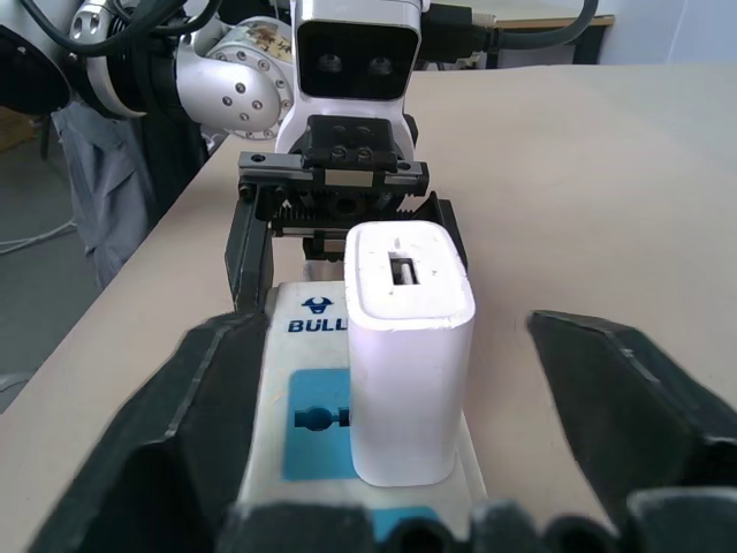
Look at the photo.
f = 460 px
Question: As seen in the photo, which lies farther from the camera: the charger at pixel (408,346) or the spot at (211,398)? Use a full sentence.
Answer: In terms of distance to the camera, between the charger at pixel (408,346) and the spot at (211,398) the larger belongs to the charger at pixel (408,346).

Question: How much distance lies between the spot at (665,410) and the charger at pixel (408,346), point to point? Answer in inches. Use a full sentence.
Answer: The charger at pixel (408,346) lies at a distance from the spot at (665,410) of about 1.7 inches.

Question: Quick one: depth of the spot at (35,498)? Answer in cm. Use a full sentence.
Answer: The spot at (35,498) lies at roughly 14.6 centimeters from the camera.

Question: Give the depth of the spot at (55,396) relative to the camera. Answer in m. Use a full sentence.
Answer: The camera sees the spot at (55,396) at a depth of 0.185 meters.

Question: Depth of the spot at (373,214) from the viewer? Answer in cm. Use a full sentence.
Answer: From the viewpoint of this photo, the spot at (373,214) is 19.0 centimeters away.

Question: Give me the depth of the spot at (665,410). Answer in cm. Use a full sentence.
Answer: Looking through the camera, the spot at (665,410) is about 6.4 centimeters away.

